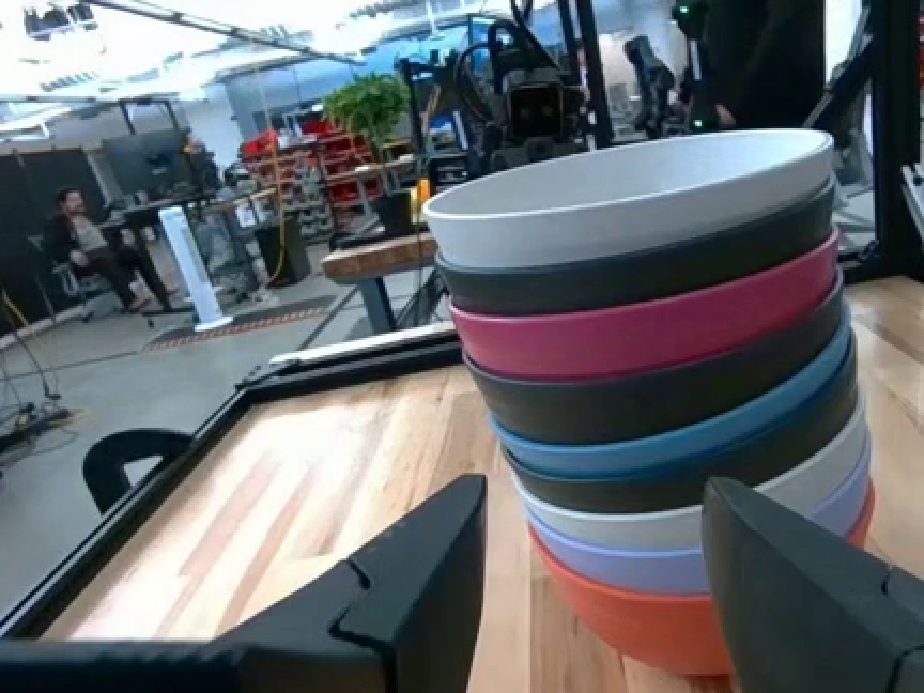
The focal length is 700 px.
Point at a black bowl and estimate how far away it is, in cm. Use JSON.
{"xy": [664, 270], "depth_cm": 20.1}
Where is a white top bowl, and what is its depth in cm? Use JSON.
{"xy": [527, 223], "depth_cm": 20.2}
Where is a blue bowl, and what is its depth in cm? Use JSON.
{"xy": [593, 460], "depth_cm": 23.9}
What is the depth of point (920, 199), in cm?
68.6
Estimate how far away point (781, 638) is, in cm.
7.8
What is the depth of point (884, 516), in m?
0.380
